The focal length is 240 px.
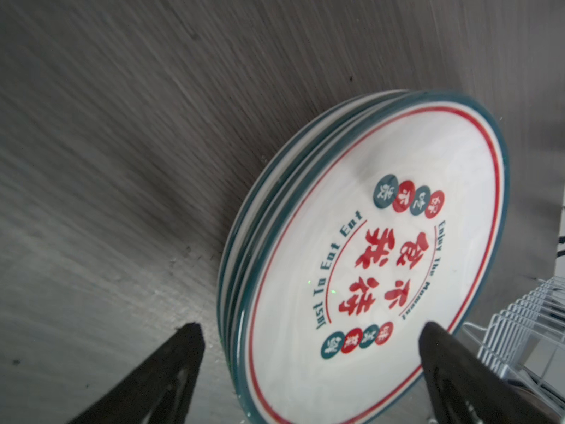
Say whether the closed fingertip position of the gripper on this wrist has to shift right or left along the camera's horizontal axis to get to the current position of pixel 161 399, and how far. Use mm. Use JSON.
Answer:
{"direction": "left", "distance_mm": 49}

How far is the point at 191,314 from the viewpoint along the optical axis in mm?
135

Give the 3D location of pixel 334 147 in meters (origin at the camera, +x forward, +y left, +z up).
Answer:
(0.084, -0.019, 0.022)

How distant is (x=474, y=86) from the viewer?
174 millimetres

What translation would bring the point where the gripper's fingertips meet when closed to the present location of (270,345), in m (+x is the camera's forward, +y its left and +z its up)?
(0.013, 0.015, -0.009)

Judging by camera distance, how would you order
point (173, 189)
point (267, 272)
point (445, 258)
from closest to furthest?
point (267, 272), point (173, 189), point (445, 258)

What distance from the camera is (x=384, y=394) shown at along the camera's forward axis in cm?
17.2

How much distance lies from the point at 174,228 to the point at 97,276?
0.113 ft

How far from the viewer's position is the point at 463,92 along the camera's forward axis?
6.74 inches

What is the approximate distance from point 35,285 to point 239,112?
103 millimetres

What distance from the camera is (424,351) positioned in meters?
0.090

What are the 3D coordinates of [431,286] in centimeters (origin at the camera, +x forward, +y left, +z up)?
(17.5, -11.7, -5.4)

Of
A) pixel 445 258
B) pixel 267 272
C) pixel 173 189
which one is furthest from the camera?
pixel 445 258

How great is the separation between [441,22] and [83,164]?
0.209 m

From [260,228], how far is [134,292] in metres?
0.074

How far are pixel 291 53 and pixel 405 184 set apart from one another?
87mm

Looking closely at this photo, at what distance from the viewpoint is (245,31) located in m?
0.102

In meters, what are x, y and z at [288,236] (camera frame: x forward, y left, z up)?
(0.090, -0.003, -0.009)

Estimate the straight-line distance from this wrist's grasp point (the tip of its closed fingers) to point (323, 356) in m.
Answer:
0.062

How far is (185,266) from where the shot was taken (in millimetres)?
124

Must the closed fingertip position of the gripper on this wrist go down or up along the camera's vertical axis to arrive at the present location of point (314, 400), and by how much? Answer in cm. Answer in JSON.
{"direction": "down", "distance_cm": 5.7}

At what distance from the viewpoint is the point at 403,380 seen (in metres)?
0.178

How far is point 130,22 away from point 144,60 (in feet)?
0.037

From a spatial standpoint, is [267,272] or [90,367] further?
[90,367]

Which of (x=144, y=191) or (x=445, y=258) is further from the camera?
(x=445, y=258)

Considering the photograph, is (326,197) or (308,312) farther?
(308,312)

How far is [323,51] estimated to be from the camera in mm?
117
